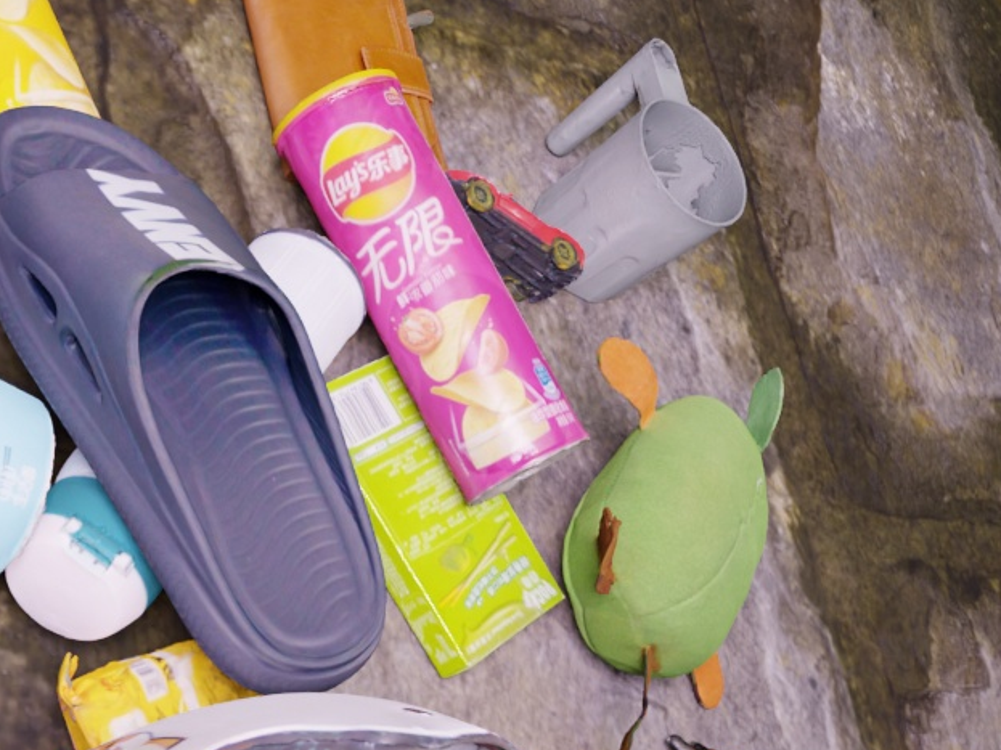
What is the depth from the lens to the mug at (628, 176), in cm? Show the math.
Edges: (538, 218), (705, 114)
Real span parallel to the image plane ≈ 11.8 cm
Span in pixels = √((705 - 538)² + (218 - 114)²) = 197 px
Focal length ≈ 1470 px
Distance from the camera = focal length × real span / span in pixels = 1470 × 11.8 / 197 = 88.1 cm
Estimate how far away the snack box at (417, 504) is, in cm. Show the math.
Edges: (342, 374), (504, 642)
Real span parallel to the image plane ≈ 15.9 cm
Span in pixels = √((504 - 342)² + (642 - 374)²) = 313 px
Distance from the camera = focal length × real span / span in pixels = 1470 × 15.9 / 313 = 74.7 cm
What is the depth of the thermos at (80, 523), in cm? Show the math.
Edges: (328, 241), (38, 625)
Real span parallel to the image plane ≈ 21.3 cm
Span in pixels = √((328 - 38)² + (625 - 241)²) = 481 px
Distance from the camera = focal length × real span / span in pixels = 1470 × 21.3 / 481 = 65.1 cm
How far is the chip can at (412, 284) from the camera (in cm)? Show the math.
Edges: (323, 86), (533, 472)
Real span parallel to the image plane ≈ 21.8 cm
Span in pixels = √((533 - 323)² + (472 - 86)²) = 439 px
Distance from the camera = focal length × real span / span in pixels = 1470 × 21.8 / 439 = 73.0 cm
